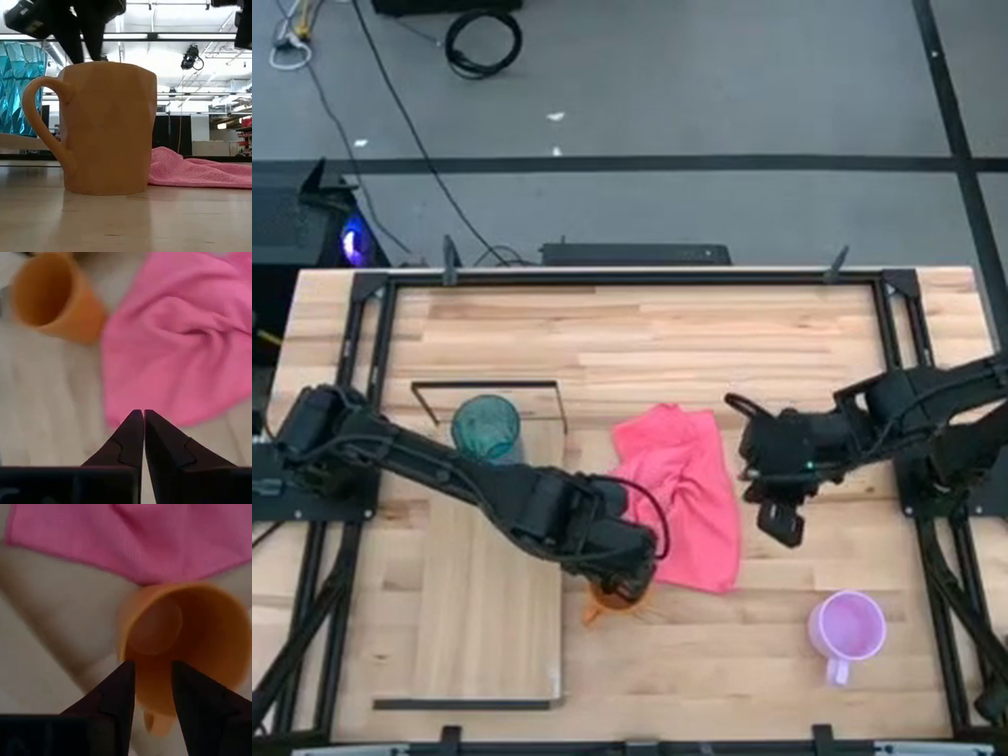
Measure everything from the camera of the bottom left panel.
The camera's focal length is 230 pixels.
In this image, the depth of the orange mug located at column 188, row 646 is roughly 21.2 cm.
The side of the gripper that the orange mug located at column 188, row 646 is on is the right.
